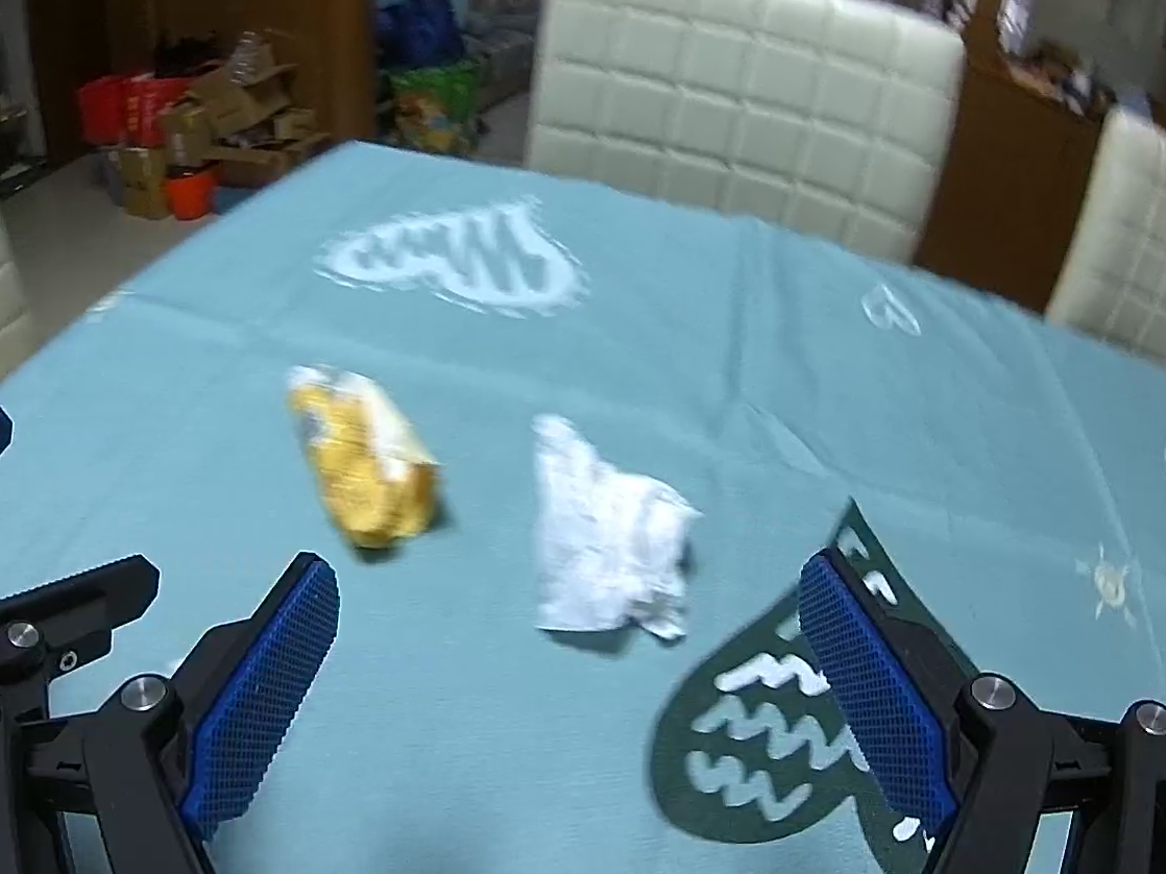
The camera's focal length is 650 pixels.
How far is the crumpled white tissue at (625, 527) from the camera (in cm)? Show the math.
Actual size: about 5.2 cm
Opposite edges: (536, 522), (690, 532)
Size in the image = sqrt((690 - 536)^2 + (532 - 522)^2) = 154 px
Depth = focal length * actual size / size in the image = 650 * 5.2 / 154 = 21.9 cm
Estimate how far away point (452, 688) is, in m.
0.19
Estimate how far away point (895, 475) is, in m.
0.28
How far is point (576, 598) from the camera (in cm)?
20.2
